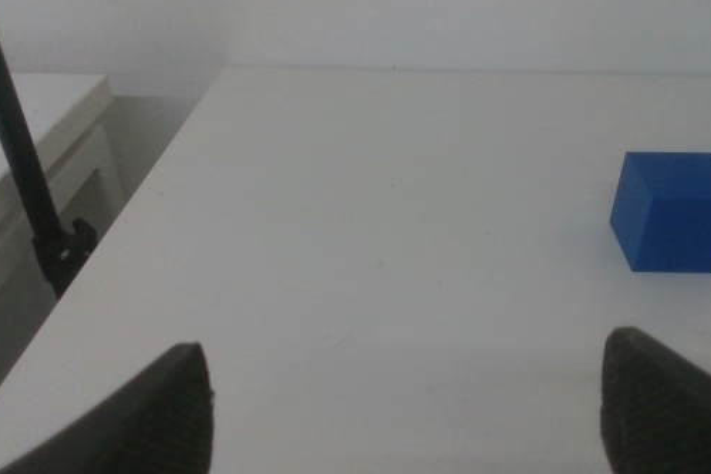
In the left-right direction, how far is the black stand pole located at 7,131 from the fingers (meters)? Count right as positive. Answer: -0.249
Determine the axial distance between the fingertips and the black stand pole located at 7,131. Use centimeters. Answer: 31.0
